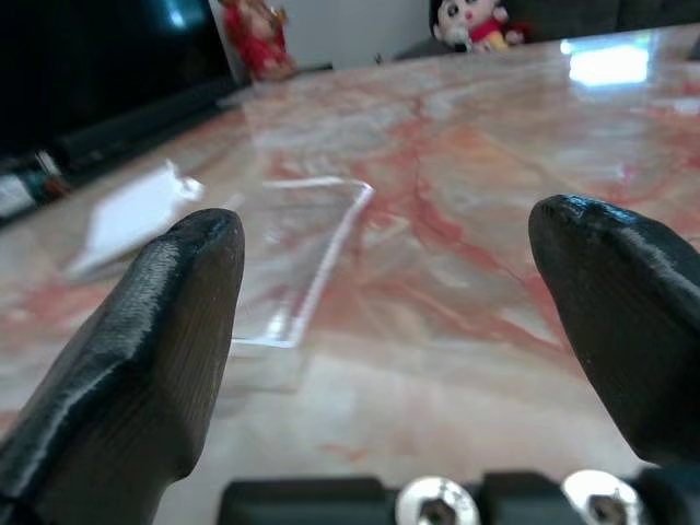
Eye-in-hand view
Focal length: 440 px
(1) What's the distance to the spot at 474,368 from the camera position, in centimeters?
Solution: The depth is 18.7 centimeters.
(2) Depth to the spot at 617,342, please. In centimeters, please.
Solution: About 7.2 centimeters.
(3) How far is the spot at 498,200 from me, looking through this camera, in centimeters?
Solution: Maybe 30.3 centimeters.
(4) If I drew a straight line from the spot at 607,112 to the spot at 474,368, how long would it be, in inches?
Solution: Close to 13.4 inches.
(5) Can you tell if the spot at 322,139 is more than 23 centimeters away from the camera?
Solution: yes
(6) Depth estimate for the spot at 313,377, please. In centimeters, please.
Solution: That's 20.1 centimeters.
